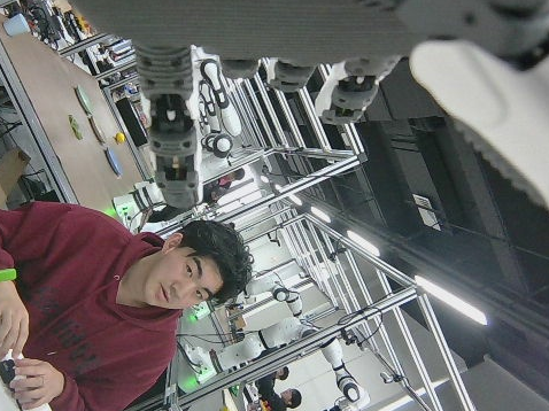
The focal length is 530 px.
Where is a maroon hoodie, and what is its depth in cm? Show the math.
Location: (70, 253)
Edge pixels: (43, 202), (142, 391)
Apparent span = √((142 − 43)² + (391 − 202)²) = 213 px
True span ≈ 55.4 cm
Distance = focal length × true span / apparent span = 530 × 55.4 / 213 = 137.8 cm
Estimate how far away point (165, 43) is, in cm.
10.4
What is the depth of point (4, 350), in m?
1.054
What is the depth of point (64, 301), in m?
1.316
